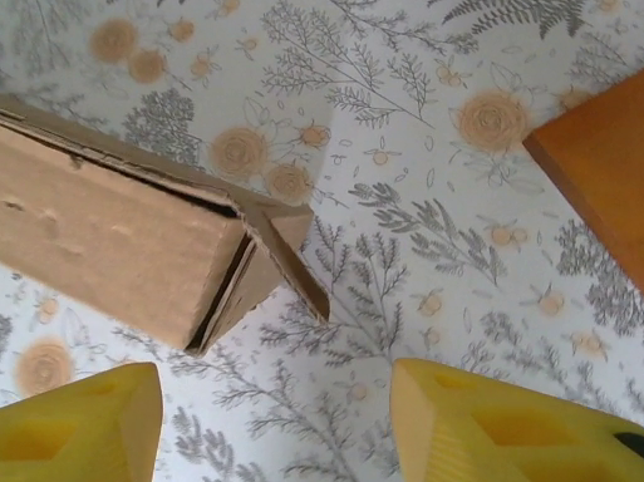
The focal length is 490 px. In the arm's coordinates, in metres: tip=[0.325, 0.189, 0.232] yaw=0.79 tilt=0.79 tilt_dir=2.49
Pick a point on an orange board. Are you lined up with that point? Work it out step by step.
Orange board: at (618, 175)
Where the gripper would land if lowered straight down: (322, 375)
Offset right in the picture ~ 0.182 m
Offset up in the picture ~ 0.108 m
Picture right, in the arm's axes = (cos(yaw), sin(yaw)) = (cos(0.79), sin(0.79)) = (0.704, 0.710)
Picture up, in the arm's axes = (-sin(yaw), cos(yaw)) = (-0.710, 0.704)
Move = offset right * picture right + offset up * picture up = 0.182 * (0.704, 0.710) + 0.108 * (-0.710, 0.704) = (0.051, 0.205) m
Target = tip + move = (0.325, 0.189) + (0.051, 0.205) = (0.376, 0.394) m
Length of the move = sqrt(0.051**2 + 0.205**2) = 0.211 m
Lined up (within 0.02 m)? 0.211 >= 0.02, so no
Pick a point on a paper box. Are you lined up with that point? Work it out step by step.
Paper box: at (54, 224)
Where the gripper would land if lowered straight down: (322, 375)
Offset right in the picture ~ -0.080 m
Offset up in the picture ~ 0.051 m
Picture right, in the arm's axes = (cos(yaw), sin(yaw)) = (cos(0.79), sin(0.79)) = (0.704, 0.710)
Picture up, in the arm's axes = (-sin(yaw), cos(yaw)) = (-0.710, 0.704)
Move = offset right * picture right + offset up * picture up = -0.080 * (0.704, 0.710) + 0.051 * (-0.710, 0.704) = (-0.093, -0.021) m
Target = tip + move = (0.325, 0.189) + (-0.093, -0.021) = (0.232, 0.168) m
Length of the move = sqrt((-0.093)**2 + (-0.021)**2) = 0.095 m
Lined up (within 0.02 m)? 0.095 >= 0.02, so no
